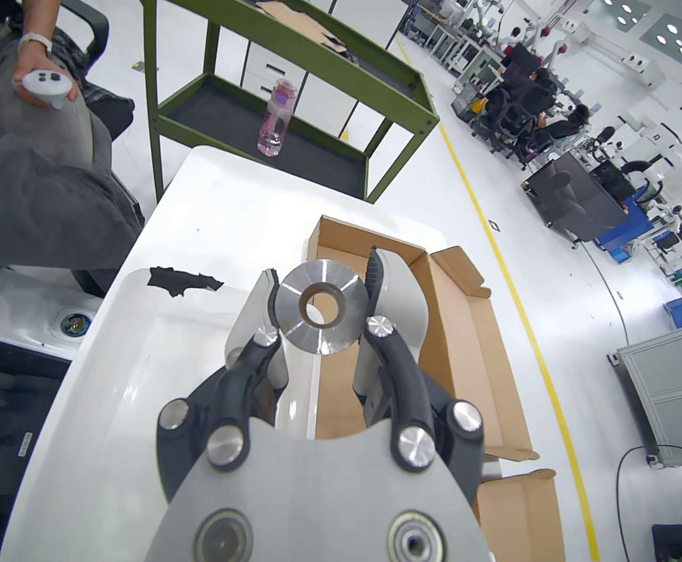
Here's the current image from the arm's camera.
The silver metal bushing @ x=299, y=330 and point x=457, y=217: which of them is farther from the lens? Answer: point x=457, y=217
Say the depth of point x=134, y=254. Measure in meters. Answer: ~0.341 meters
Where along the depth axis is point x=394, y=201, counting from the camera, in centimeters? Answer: ~177.8 centimeters
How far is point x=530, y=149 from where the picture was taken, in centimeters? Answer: ~366.1 centimeters
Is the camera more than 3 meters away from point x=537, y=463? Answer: no
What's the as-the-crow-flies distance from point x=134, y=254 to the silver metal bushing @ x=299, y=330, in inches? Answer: ~13.7 inches
